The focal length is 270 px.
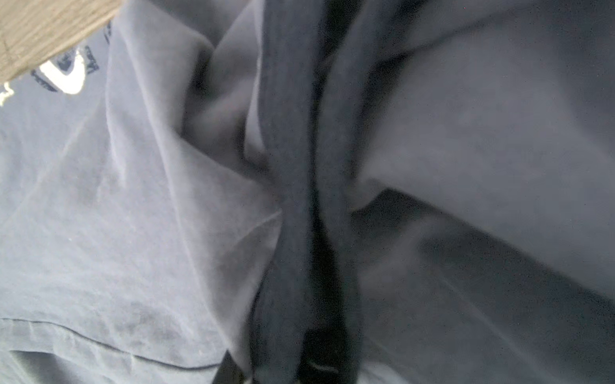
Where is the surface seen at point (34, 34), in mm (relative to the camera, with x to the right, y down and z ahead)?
(-135, -74, 115)

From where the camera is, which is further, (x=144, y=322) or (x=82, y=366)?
(x=82, y=366)

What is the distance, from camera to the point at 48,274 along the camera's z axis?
0.127 m

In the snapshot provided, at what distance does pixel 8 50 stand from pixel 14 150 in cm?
5.0

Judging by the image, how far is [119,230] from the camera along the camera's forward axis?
0.101m

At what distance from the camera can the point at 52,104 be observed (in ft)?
0.366

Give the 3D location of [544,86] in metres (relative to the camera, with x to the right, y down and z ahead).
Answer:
(0.049, -0.021, 0.064)

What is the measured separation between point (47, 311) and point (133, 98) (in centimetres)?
14.6

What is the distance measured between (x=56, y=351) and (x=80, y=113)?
139 mm

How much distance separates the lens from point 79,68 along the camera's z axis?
0.337ft

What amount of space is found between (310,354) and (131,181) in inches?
3.43

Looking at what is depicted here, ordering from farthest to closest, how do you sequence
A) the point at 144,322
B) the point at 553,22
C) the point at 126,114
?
the point at 144,322 > the point at 126,114 > the point at 553,22

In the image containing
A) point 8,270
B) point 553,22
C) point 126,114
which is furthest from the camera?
point 8,270

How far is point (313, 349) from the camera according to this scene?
86 millimetres

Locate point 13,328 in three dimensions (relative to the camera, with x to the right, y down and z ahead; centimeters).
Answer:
(-20.7, 9.0, 15.6)

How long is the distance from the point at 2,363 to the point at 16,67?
24.7cm

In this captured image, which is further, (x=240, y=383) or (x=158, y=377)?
(x=158, y=377)

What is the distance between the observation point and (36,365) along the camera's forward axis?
6.15 inches

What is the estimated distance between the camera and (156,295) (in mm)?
107

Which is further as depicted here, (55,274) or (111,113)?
(55,274)

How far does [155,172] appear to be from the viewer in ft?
0.296

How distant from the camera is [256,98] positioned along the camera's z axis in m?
0.075

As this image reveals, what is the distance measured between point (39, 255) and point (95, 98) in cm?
9.2
